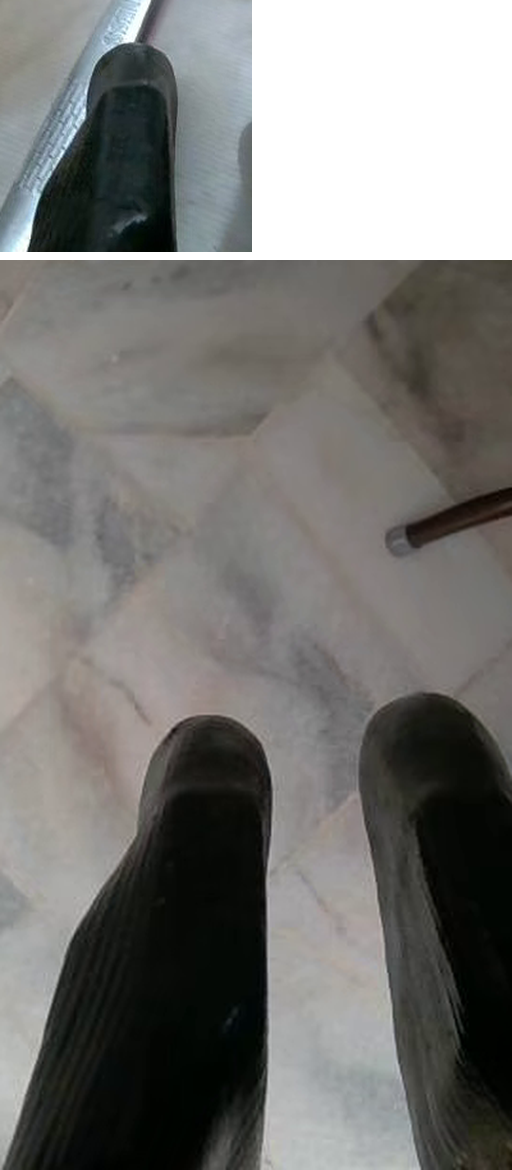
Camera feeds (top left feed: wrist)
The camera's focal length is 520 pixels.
| depth to the spoon handle at (x=128, y=1) (centimetres) | 11.8 |
| range to point (x=58, y=27) (centimetres) | 12.0 |
| estimated depth of point (x=182, y=133) (centimetres) | 10.4 |
| point (x=45, y=64) observed depth (centimetres) | 11.4 |
